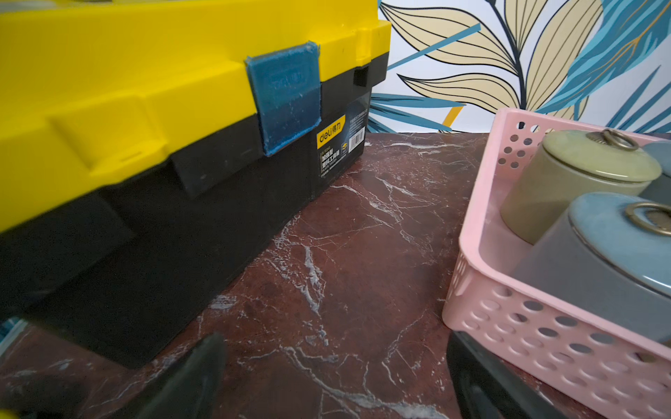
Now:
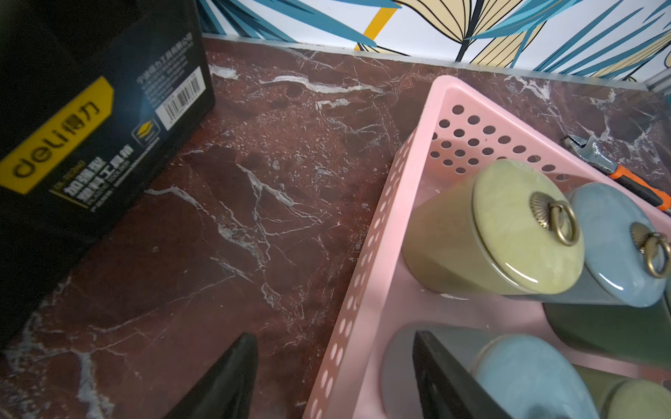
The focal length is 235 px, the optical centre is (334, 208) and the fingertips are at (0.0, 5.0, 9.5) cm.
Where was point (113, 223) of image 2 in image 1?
[319, 194]
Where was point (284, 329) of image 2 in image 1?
[420, 255]
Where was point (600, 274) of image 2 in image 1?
out of view
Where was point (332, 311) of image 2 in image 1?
[454, 250]
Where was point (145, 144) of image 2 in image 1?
[342, 154]
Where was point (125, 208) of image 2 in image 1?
[325, 187]
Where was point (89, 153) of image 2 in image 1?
[331, 144]
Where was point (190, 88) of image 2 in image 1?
[360, 135]
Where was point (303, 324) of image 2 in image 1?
[433, 254]
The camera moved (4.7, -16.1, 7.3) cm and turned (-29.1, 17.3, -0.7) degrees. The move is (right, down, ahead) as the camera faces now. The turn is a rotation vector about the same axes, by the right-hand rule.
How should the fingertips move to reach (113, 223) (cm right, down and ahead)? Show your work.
Same point in image 1: (319, 194)
Lens distortion: small
With the camera's turn undone = (319, 194) rotated by (29.1, -17.3, 0.7) degrees = (233, 49)
Parallax in y = 49 - 223 = -174 px
Pixels from centre = 49 - 208 = -159 px
Depth = (focal length * move down - pixels from centre * move ahead) / parallax = (235 * (-16.1) - (-159) * 7.3) / (-174) = (-3783.5 - (-1160.7)) / (-174) = -2622.8 / (-174) = 15.1 cm
Right of the camera = (x - centre x) * depth / focal length = (113 - 334) * 15.1 / 235 = -14.2 cm
Down from the camera = (y - centre y) * depth / focal length = (223 - 208) * 15.1 / 235 = 1.0 cm
Offset = (right, down, depth) - fingertips = (-14.2, 1.0, 15.1) - (0.0, 5.0, 9.5) = (-14.2, -4.0, 5.6) cm
Between the fingers? no
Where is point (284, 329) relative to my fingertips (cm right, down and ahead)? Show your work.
Same point in image 1: (420, 255)
Lens distortion: small
With the camera's turn undone = (420, 255) rotated by (29.1, -17.3, 0.7) degrees = (346, 133)
Parallax in y = 133 - 329 = -196 px
Pixels from centre = 133 - 208 = -75 px
Depth = (focal length * move down - pixels from centre * move ahead) / parallax = (235 * (-16.1) - (-75) * 7.3) / (-196) = (-3783.5 - (-547.5)) / (-196) = -3236 / (-196) = 16.5 cm
Right of the camera ~ -3.5 cm
Down from the camera ~ 8.0 cm
Offset = (right, down, depth) - fingertips = (-3.5, 8.0, 16.5) - (0.0, 5.0, 9.5) = (-3.5, 3.0, 7.0) cm
Between the fingers? no
